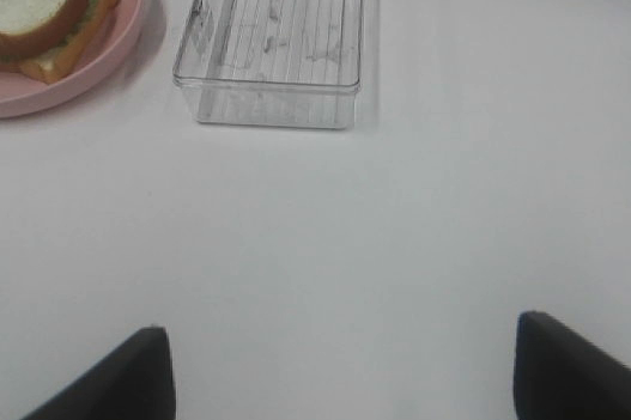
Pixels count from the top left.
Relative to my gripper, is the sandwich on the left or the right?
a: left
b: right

a

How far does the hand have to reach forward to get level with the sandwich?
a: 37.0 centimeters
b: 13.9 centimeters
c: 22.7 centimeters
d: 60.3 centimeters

a

